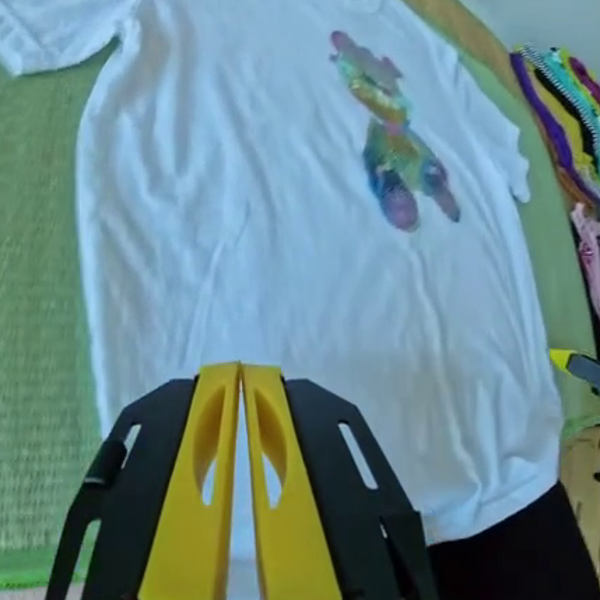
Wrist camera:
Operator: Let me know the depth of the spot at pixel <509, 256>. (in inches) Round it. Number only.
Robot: 19
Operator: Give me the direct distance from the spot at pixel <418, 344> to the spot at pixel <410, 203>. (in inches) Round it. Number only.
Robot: 5
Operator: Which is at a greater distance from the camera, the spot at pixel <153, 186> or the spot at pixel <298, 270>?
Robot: spot at pixel <298, 270>
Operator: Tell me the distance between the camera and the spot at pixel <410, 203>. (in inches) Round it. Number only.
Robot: 15
